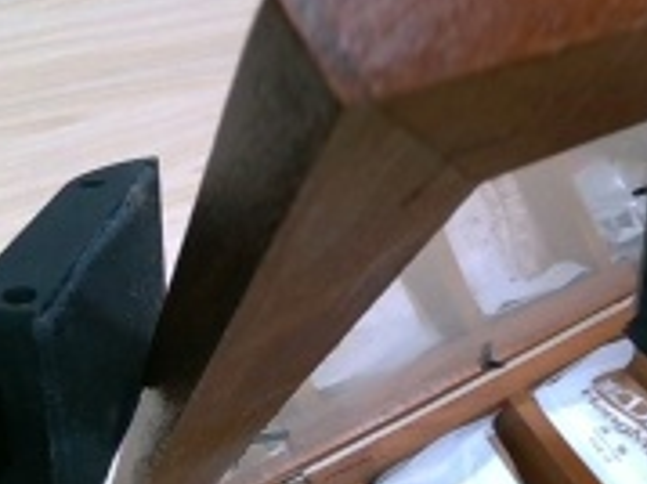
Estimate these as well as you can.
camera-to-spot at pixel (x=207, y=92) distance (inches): 16
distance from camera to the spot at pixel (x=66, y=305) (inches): 3
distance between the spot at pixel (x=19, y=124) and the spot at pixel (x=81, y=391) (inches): 13
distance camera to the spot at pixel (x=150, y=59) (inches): 16
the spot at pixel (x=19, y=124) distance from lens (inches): 14
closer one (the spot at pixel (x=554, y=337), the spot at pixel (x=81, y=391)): spot at pixel (x=81, y=391)
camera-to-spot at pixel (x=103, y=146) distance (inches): 14
